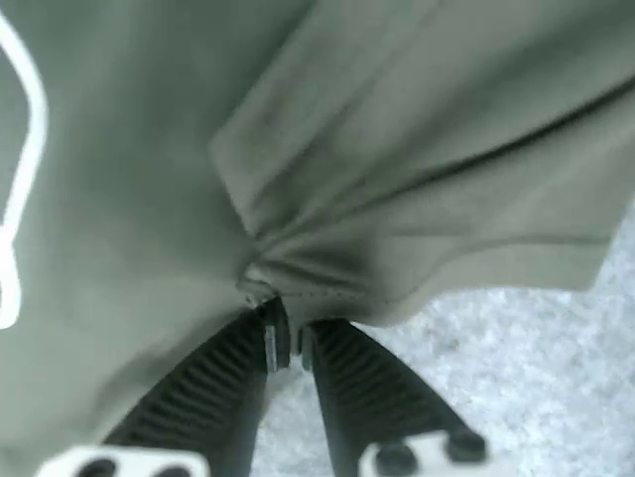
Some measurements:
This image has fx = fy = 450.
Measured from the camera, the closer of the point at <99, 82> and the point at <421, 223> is the point at <99, 82>.
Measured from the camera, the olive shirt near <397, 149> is 12.0 centimeters away.
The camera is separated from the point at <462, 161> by 12.1 centimeters.
